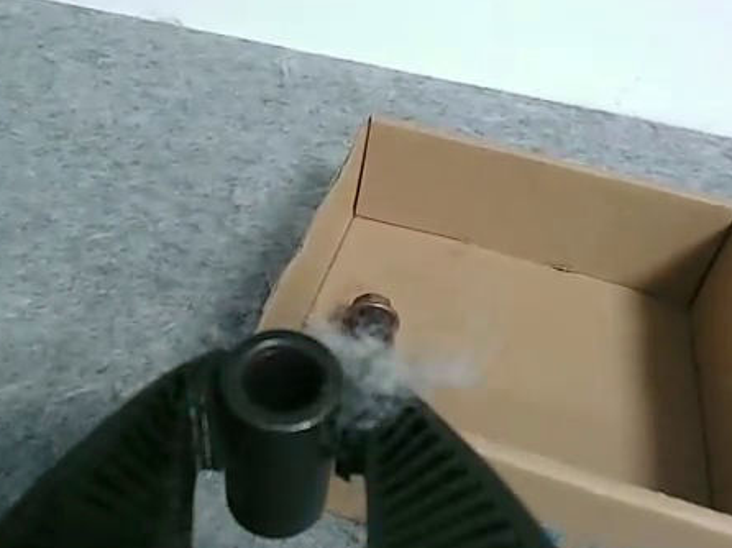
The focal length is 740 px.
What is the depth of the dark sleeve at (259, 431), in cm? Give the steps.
Physical span ~ 2.2 cm
Edges: (193, 425), (336, 439)
Apparent span = sqrt((336 - 193)**2 + (439 - 425)**2) = 144 px
Depth = focal length * physical span / apparent span = 740 * 2.2 / 144 = 11.3 cm
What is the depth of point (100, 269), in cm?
29.4
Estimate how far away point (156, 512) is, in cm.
8.8
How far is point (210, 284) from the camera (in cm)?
29.5
